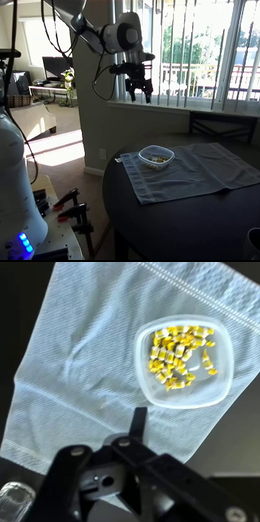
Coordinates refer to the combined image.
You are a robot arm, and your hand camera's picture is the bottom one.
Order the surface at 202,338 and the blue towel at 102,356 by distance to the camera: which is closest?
The surface at 202,338.

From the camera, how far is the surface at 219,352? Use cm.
The surface at 219,352 sits about 48.8 centimetres away.

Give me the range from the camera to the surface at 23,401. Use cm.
Estimated at 64.6 centimetres.

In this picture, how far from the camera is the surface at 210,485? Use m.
It's 0.080 metres away.

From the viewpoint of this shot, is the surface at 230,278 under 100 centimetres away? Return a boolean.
True

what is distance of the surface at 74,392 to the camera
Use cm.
About 60.1 centimetres.

